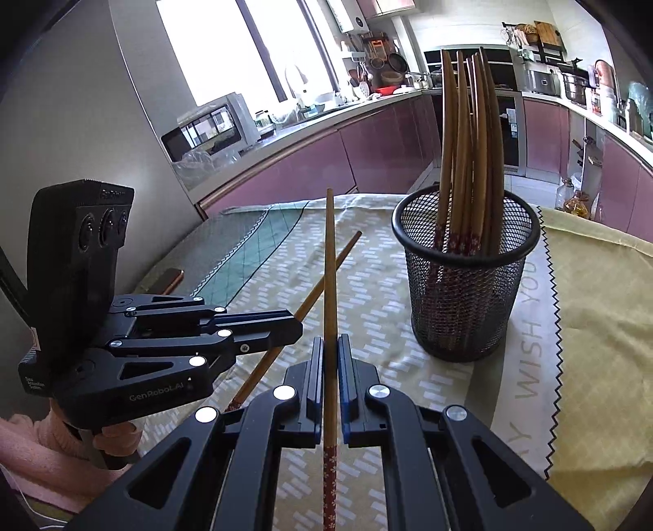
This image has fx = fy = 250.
As seen in the photo, which lies farther from the camera: the surface at column 365, row 348 or the surface at column 346, row 305? -> That's the surface at column 346, row 305.
What's the camera depth reading for the surface at column 310, row 350 (m)? -> I'd say 0.21 m.
Of the two, the surface at column 146, row 424 and the surface at column 354, row 414, which one is farther back? -> I'd go with the surface at column 146, row 424.
What depth does the camera see the surface at column 201, row 122 at (m)? -> Close to 0.66 m.
What distance is the surface at column 420, row 100 from the camera at (m)? -> Approximately 1.61 m.
What distance is there between the surface at column 365, row 348 and the surface at column 146, row 424 (m)? -> Looks like 0.25 m.
Q: distance between the surface at column 354, row 414 and the surface at column 201, row 122 (m)? -> roughly 0.96 m
